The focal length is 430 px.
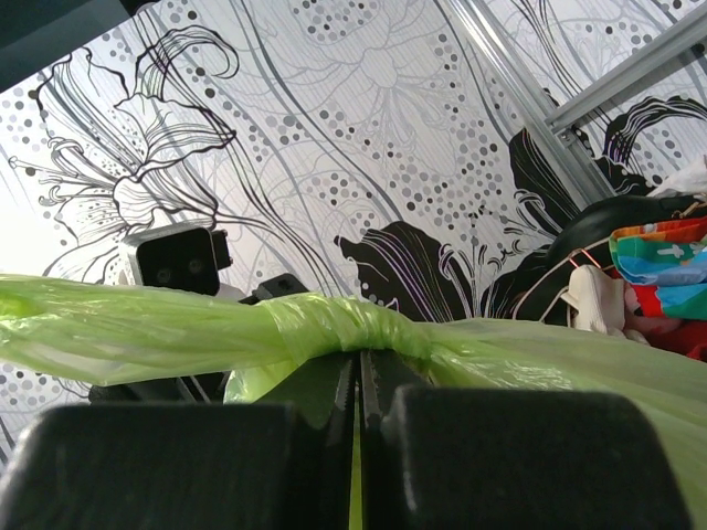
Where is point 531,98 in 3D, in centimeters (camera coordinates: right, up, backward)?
(29.8, 29.1, -71.9)

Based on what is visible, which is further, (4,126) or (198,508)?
(4,126)

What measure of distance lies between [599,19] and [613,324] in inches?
15.62

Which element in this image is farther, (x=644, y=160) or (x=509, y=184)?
(x=509, y=184)

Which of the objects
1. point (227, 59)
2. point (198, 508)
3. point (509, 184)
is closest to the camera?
point (198, 508)

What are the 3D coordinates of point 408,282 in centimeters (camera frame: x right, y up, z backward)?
(8.8, -1.8, -71.5)

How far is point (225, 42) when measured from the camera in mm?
682

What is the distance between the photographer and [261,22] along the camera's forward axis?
69.0 centimetres

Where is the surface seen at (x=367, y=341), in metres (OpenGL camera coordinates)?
(0.003, -0.018, -0.112)

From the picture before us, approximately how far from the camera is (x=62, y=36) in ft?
6.380

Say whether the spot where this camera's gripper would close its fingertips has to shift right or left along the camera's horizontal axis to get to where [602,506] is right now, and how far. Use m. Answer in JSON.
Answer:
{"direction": "right", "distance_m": 0.017}

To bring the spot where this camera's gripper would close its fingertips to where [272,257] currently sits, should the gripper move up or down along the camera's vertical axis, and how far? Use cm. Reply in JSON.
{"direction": "up", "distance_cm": 4.0}

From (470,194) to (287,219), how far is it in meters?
0.311

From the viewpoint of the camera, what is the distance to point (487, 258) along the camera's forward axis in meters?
0.736

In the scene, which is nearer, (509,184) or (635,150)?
(635,150)

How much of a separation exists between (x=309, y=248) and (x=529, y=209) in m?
0.389

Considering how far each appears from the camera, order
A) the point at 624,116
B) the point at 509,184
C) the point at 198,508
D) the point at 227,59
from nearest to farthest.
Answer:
the point at 198,508 < the point at 624,116 < the point at 227,59 < the point at 509,184

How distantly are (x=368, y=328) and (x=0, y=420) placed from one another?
0.757 meters

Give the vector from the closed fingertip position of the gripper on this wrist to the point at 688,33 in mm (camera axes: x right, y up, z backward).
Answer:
(360, 274, -309)

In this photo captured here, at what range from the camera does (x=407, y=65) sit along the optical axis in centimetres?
72.1

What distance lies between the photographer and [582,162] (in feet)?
2.355

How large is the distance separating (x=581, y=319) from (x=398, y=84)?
0.471 meters

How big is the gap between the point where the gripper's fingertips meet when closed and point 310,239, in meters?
0.553

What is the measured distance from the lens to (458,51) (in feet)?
2.411

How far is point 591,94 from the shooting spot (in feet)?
1.999

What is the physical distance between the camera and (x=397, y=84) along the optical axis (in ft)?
2.357

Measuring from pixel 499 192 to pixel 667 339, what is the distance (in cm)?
35.2
